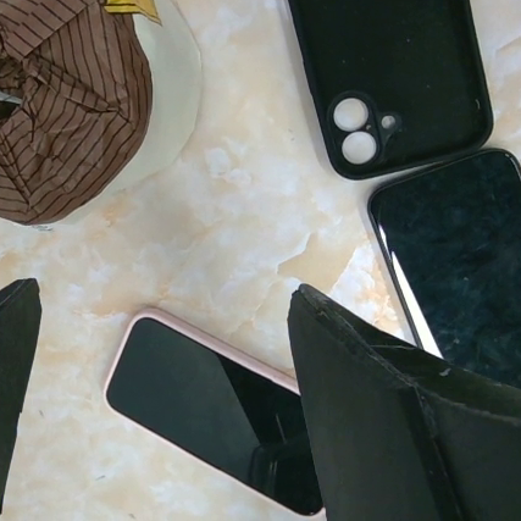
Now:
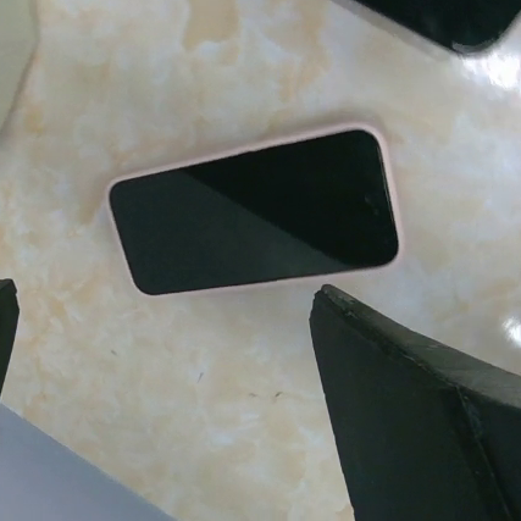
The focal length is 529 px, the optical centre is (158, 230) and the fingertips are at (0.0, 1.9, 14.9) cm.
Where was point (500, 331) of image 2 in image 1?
out of view
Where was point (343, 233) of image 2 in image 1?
[293, 478]
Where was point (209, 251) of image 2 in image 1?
[185, 415]
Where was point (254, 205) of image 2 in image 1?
[246, 414]
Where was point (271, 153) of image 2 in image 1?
[284, 393]
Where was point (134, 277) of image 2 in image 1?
[110, 384]
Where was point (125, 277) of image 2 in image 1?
[99, 375]
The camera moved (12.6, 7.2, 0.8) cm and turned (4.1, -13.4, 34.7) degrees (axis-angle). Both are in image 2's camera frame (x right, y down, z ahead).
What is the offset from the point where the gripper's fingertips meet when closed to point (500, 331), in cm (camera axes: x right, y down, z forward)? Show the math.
In image 1: out of view, so can't triangulate
Depth by eye ≈ 25.6 cm
Right of the camera ≈ 16.8 cm
Down from the camera ≈ 4.9 cm
From the fingertips = (right, down, depth) - fingertips = (16.8, 4.9, 25.6) - (0.0, 1.9, 14.9) = (16.8, 3.0, 10.7) cm
Between the fingers? no
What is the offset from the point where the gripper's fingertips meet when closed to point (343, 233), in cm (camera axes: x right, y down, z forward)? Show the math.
In image 1: (293, 478)
Lens distortion: small
With the camera's turn undone = (293, 478) rotated by (-4.1, 13.4, -34.7) degrees = (591, 376)
Shift in x = 591 - 343 = 248 px
Pixels from centre = 591 - 158 = 433 px
Depth = (focal length × move right - pixels from centre × move ahead) / shift = (529 × 12.6 - 433 × 0.8) / 248 = (6665.4 - 346.4) / 248 = 6319 / 248 = 25.5 cm
Right of the camera = (x - centre x) × depth / focal length = (343 - 158) × 25.5 / 529 = 8.9 cm
Down from the camera = (y - centre y) × depth / focal length = (233 - 230) × 25.5 / 529 = 0.1 cm
From the fingertips = (right, down, depth) - fingertips = (8.9, 0.1, 25.5) - (0.0, 1.9, 14.9) = (8.9, -1.8, 10.6) cm
Between the fingers? no
